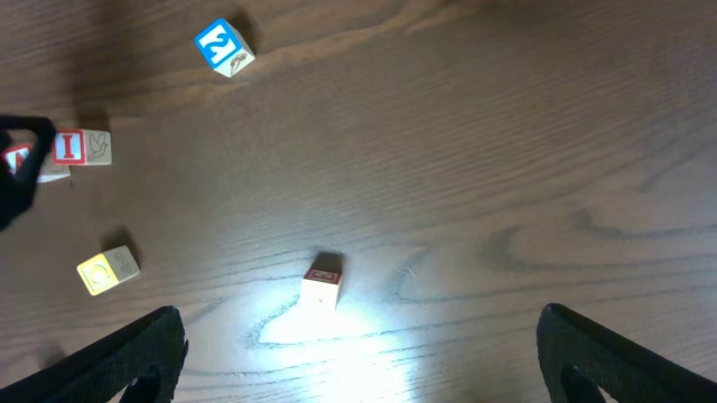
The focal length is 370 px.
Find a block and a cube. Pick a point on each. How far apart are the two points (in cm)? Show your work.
Block: pixel (220, 43), depth ≈ 28.1 cm
Cube: pixel (322, 281), depth ≈ 29.9 cm
Difference in the image plane ≈ 20.4 cm
Depth difference = 29.9 − 28.1 = 1.8 cm
Total distance = √(difference in the image plane² + depth difference²) = √(20.4² + 1.8²) = 20.5 cm
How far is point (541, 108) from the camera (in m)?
0.294
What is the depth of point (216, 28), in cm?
28.0
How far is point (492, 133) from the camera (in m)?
0.300
